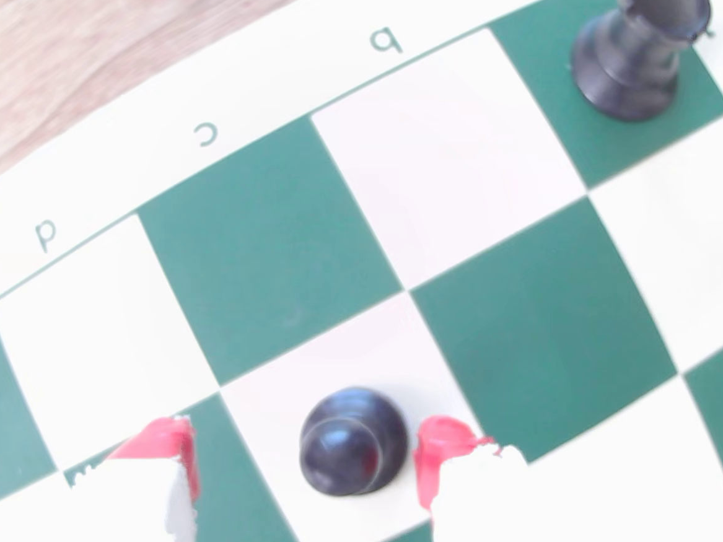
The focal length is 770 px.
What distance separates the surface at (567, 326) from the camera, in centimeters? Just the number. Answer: 13.1
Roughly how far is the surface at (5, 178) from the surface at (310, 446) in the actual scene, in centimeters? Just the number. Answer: 8.5
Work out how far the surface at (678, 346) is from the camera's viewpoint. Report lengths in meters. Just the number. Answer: 0.129
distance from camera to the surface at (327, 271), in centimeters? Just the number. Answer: 13.6
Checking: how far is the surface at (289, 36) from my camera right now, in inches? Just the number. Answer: 5.6
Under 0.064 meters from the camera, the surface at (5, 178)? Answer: no
